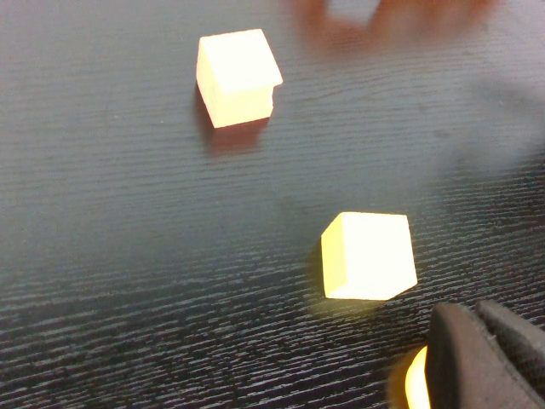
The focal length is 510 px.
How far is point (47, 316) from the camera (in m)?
0.250
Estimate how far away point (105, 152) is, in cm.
29.3
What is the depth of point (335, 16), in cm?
37.5
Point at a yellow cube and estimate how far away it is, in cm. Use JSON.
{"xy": [368, 260], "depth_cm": 25.5}
